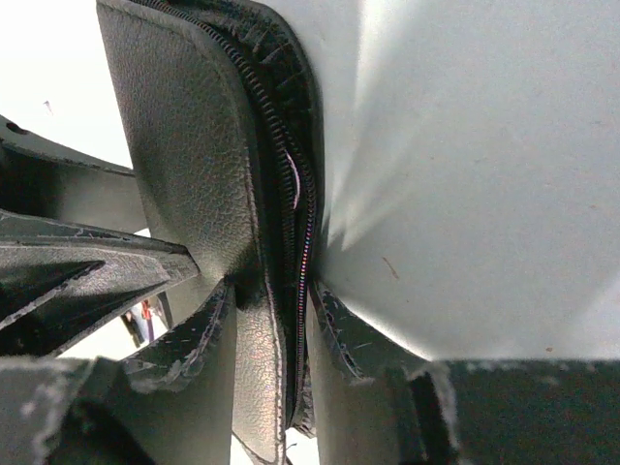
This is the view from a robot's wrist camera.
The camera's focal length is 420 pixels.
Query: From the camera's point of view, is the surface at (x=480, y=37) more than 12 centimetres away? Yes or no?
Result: no
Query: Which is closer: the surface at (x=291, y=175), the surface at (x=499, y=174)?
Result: the surface at (x=499, y=174)
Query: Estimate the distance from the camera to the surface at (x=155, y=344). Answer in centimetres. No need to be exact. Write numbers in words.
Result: eight centimetres
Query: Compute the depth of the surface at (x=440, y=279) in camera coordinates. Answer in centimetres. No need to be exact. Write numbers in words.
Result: ten centimetres
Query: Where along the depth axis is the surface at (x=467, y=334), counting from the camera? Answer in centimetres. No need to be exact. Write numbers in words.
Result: ten centimetres
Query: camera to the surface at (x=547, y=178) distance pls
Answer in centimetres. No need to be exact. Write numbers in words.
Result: seven centimetres
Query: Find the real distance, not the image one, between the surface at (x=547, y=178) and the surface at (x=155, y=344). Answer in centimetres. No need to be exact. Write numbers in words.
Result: eight centimetres
